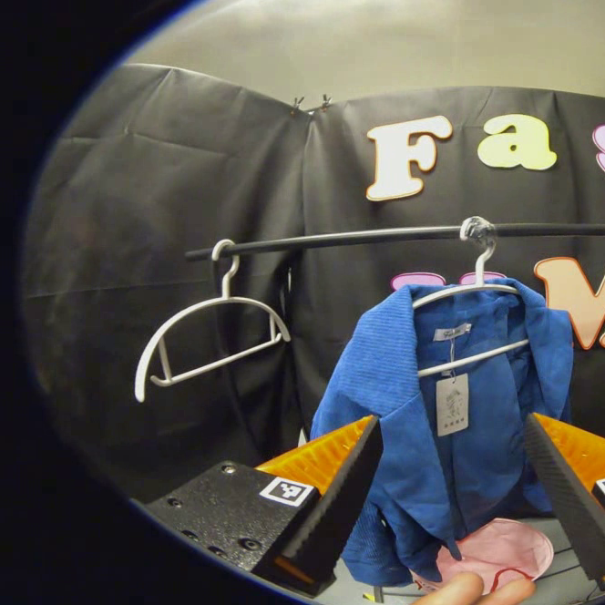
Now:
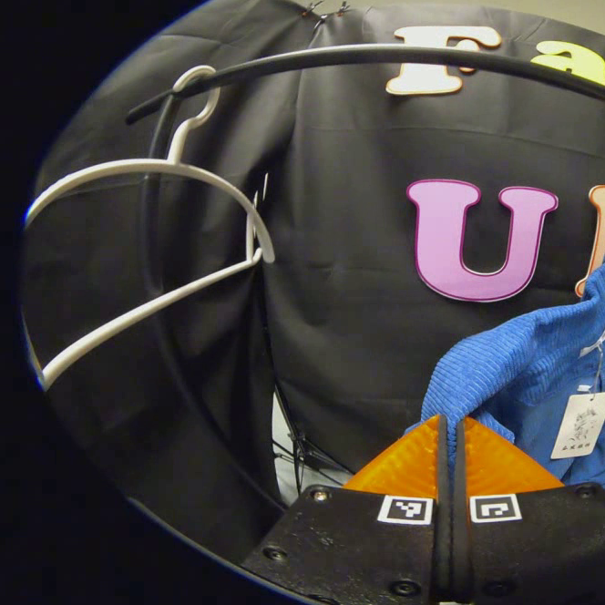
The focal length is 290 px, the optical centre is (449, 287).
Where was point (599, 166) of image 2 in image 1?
[546, 239]
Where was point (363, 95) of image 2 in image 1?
[351, 198]
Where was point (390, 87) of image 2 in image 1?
[369, 194]
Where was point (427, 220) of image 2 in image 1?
hidden
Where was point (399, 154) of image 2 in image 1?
[383, 251]
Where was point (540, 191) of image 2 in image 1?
[492, 274]
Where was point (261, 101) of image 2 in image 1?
[276, 211]
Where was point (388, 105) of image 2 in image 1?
[371, 208]
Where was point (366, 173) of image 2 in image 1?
[361, 269]
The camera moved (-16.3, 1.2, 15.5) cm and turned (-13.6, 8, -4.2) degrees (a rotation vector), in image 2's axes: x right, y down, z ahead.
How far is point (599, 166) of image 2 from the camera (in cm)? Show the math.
Match in image 1: (546, 239)
Lens distortion: too large to triangulate
Estimated depth ≈ 53.4 cm
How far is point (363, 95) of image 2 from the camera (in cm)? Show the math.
Match in image 1: (351, 198)
Lens distortion: too large to triangulate
Estimated depth ≈ 48.7 cm
